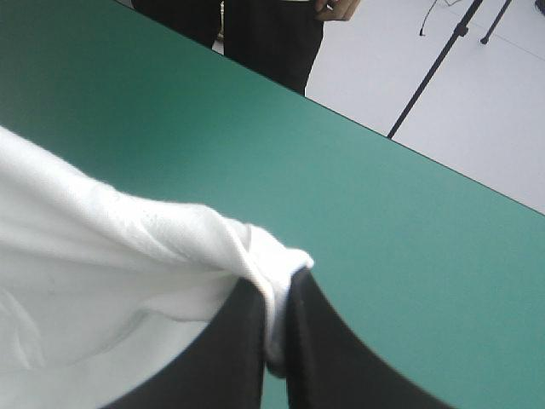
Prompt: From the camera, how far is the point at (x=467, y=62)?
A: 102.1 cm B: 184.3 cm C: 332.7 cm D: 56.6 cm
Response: B: 184.3 cm

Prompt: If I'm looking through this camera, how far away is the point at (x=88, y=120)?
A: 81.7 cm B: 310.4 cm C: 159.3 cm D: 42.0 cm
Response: D: 42.0 cm

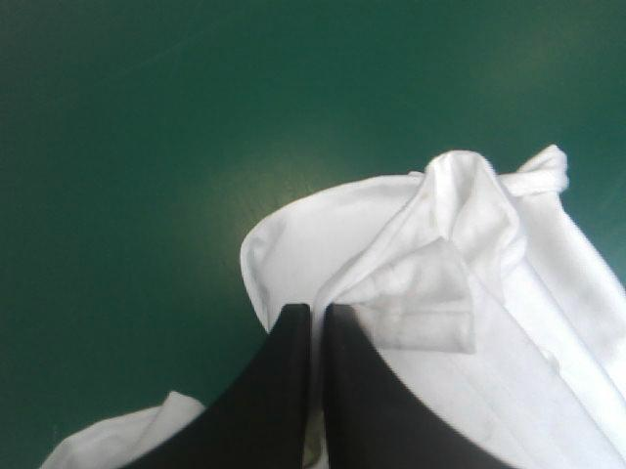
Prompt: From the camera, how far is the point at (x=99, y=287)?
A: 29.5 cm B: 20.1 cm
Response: A: 29.5 cm

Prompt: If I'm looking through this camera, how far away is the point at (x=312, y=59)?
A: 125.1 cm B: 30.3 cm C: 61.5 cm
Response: B: 30.3 cm

